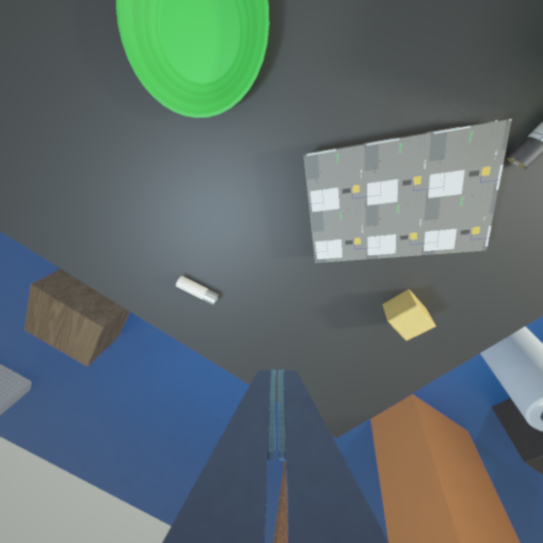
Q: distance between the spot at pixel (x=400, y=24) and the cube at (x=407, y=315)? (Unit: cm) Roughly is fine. 30 cm.
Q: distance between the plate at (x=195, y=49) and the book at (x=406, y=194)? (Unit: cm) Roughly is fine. 27 cm.
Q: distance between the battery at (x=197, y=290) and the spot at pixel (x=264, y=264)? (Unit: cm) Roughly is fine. 11 cm.
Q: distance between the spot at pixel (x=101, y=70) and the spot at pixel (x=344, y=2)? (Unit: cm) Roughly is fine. 27 cm.
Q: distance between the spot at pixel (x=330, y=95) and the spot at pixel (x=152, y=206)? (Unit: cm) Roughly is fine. 27 cm.
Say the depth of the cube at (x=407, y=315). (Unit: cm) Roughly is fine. 33 cm.
